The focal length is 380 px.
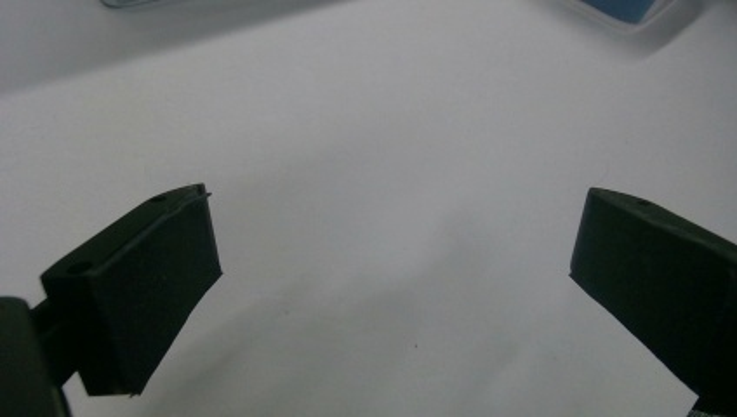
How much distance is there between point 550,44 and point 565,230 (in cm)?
14.1

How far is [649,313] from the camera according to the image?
0.075 m

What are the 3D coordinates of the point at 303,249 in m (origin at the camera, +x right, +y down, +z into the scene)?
(-0.024, 0.015, 0.136)

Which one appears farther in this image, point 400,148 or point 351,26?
point 351,26

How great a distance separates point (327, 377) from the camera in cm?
11.3

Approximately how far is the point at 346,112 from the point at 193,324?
0.368ft

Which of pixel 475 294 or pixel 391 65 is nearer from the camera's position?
pixel 475 294

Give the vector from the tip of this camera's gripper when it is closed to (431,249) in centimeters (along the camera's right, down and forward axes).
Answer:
(1.4, 1.3, 3.2)

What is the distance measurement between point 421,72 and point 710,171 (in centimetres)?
15.5

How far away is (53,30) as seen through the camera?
0.602 ft

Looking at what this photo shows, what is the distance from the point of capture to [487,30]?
23.5 cm

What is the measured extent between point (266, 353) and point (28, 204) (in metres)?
0.102

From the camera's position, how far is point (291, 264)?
13.2 centimetres

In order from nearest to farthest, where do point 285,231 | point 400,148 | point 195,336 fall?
point 195,336
point 285,231
point 400,148

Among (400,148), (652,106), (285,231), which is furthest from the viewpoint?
(652,106)

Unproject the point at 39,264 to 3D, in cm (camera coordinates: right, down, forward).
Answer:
(-10.7, 1.8, 12.1)

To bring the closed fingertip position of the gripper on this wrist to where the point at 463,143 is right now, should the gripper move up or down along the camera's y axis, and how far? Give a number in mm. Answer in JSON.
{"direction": "up", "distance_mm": 33}

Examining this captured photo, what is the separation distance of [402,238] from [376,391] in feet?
0.179

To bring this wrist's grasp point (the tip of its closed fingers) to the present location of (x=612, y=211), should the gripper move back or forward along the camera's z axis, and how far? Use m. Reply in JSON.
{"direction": "back", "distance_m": 0.029}

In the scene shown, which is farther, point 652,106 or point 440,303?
point 652,106

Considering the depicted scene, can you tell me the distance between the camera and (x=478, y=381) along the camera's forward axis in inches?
4.66

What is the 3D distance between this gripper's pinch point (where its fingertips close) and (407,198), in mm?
45

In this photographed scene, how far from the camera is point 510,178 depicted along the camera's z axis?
0.170 metres

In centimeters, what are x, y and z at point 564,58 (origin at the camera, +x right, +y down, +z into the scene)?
(11.9, -9.2, 22.9)

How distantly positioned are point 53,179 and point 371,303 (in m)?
0.127

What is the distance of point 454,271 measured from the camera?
5.48 inches

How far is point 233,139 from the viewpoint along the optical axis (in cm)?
16.1
